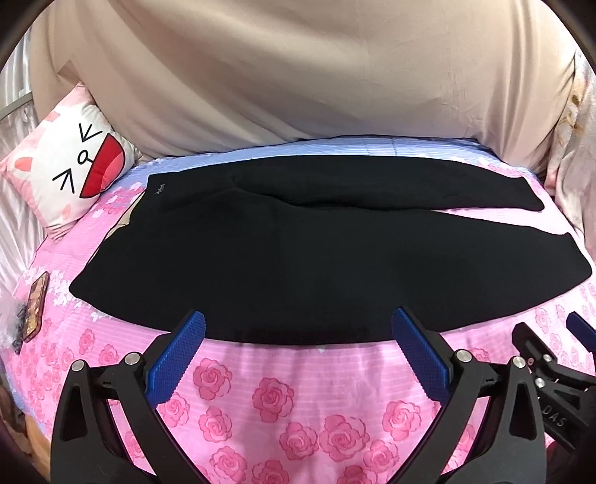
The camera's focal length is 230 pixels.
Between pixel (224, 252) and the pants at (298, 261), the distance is 3.5 inches.
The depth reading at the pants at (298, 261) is 9.6 inches.
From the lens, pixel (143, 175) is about 19.8 inches away.
